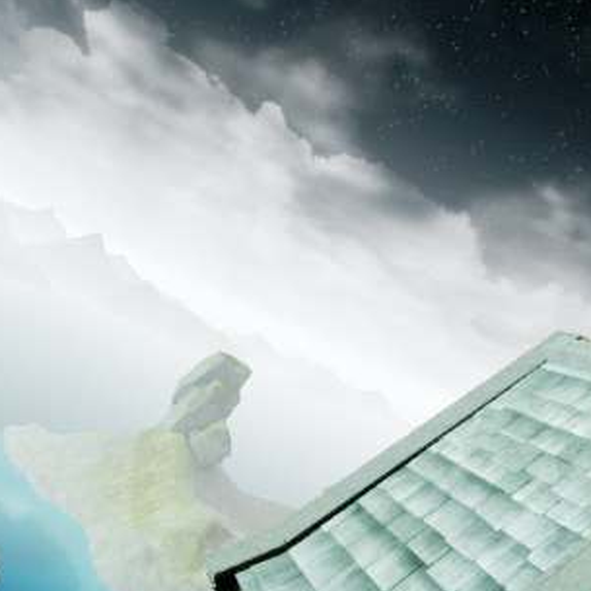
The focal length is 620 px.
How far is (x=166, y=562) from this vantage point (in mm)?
70026

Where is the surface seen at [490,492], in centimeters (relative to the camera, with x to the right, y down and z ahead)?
(276, 283, 901)

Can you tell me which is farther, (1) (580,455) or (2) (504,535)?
(1) (580,455)

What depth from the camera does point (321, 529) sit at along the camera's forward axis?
994 cm

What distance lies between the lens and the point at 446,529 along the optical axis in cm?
873

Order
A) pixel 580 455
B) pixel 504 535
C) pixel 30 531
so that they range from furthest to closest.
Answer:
1. pixel 30 531
2. pixel 580 455
3. pixel 504 535

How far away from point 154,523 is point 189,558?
724 centimetres

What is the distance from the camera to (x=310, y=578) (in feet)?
29.7

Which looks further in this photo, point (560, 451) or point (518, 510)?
point (560, 451)

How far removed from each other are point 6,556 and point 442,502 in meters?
77.1

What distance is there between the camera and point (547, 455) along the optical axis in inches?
361

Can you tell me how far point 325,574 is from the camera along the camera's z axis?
9.00 meters

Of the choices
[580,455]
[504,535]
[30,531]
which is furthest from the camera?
[30,531]

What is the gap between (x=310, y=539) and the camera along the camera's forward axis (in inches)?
388

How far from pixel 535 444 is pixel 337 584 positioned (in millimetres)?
3601

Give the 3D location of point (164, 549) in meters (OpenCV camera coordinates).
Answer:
(-15.42, 29.61, 71.63)

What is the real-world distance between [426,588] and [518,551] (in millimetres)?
1231

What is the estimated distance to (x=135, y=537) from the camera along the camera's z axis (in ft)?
240

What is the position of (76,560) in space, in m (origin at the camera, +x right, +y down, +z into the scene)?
(-25.93, 31.39, 72.14)

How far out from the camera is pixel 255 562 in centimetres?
966

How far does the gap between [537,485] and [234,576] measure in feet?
15.4

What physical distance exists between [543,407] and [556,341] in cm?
187

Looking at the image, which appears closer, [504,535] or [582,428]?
[504,535]
